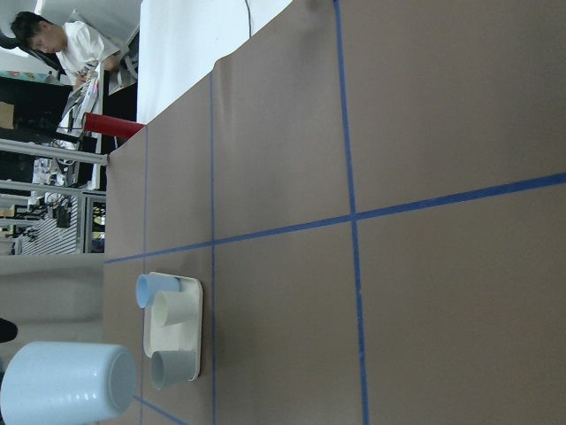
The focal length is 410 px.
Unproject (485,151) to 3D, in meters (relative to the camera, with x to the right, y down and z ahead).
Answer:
(0.215, -0.063, 0.435)

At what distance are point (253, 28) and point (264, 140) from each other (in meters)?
0.416

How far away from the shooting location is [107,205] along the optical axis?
1512mm

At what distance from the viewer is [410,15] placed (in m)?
0.524

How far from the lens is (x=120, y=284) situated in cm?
132.7

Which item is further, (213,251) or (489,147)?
(213,251)

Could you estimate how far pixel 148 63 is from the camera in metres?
1.578

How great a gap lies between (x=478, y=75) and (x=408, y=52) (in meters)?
0.106

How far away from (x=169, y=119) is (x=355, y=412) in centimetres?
87.4

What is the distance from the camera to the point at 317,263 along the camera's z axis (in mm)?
622

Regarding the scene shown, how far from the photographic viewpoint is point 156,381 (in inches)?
33.66

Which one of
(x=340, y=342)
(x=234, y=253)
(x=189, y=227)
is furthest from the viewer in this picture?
(x=189, y=227)

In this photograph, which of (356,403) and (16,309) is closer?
(356,403)

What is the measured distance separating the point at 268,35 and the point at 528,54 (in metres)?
0.488

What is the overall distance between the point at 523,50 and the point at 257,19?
732mm

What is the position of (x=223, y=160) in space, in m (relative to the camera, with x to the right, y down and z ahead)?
(-0.129, -0.107, 0.869)

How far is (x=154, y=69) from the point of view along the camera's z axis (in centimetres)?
152.2

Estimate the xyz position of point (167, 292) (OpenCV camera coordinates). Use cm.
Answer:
(-24.4, 17.1, 85.7)

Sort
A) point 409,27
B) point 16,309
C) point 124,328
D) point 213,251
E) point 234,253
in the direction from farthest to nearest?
point 16,309 > point 124,328 > point 213,251 > point 234,253 > point 409,27

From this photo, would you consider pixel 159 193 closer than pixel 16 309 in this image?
Yes

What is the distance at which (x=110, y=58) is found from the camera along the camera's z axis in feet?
7.824

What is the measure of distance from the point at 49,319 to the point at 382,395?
5.930ft

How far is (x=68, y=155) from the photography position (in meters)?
1.442
